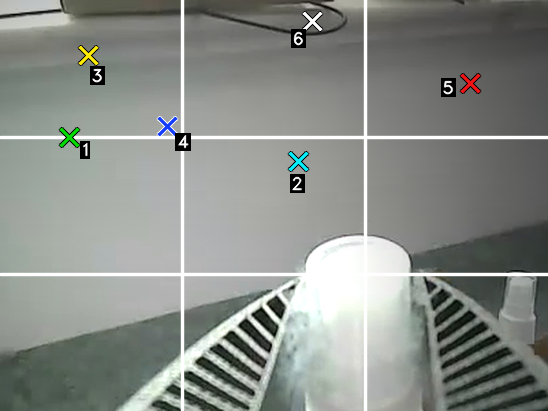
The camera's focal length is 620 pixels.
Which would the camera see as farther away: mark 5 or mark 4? Mark 5
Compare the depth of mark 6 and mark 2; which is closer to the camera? Mark 6
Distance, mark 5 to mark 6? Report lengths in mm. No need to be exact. 211 millimetres
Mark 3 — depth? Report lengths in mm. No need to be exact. 425 millimetres
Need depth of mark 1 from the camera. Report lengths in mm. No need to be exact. 469 millimetres
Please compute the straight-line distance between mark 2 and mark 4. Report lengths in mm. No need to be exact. 122 millimetres
